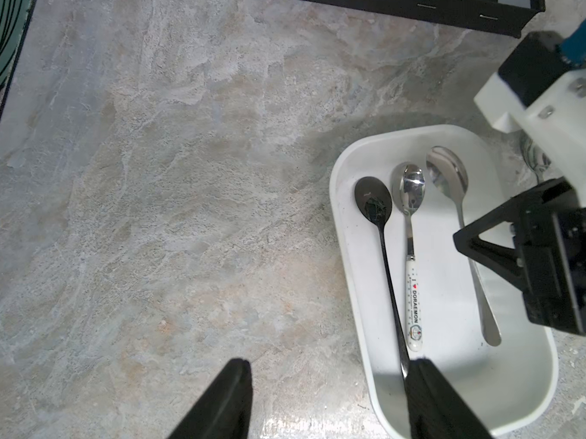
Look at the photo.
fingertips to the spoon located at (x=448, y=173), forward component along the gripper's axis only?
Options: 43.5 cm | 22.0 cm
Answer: 22.0 cm
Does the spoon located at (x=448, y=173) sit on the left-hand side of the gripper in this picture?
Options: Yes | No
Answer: No
